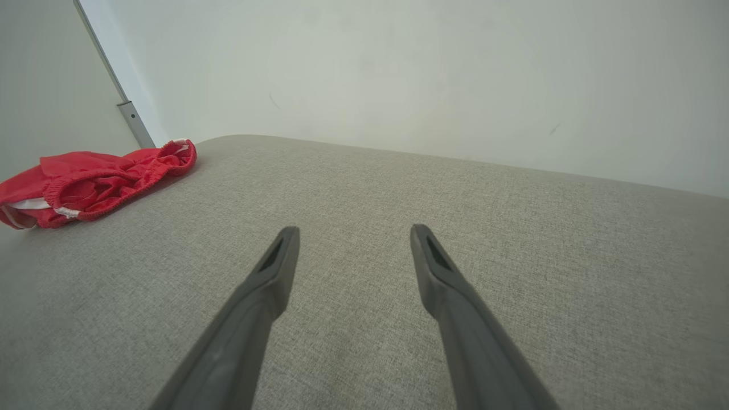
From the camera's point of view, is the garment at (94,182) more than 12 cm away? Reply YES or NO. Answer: YES
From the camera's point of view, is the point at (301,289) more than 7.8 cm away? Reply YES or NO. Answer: YES
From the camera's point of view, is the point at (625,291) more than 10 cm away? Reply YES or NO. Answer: YES
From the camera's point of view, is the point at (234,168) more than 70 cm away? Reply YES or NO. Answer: NO
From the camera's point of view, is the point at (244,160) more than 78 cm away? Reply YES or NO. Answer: NO
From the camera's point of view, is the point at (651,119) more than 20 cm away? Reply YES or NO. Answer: YES
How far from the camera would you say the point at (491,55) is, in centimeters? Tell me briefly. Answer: Seen from the camera, the point at (491,55) lies at a depth of 39.7 cm.
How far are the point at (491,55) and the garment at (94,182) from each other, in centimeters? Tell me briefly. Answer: The garment at (94,182) lies at a distance from the point at (491,55) of about 53.0 cm.
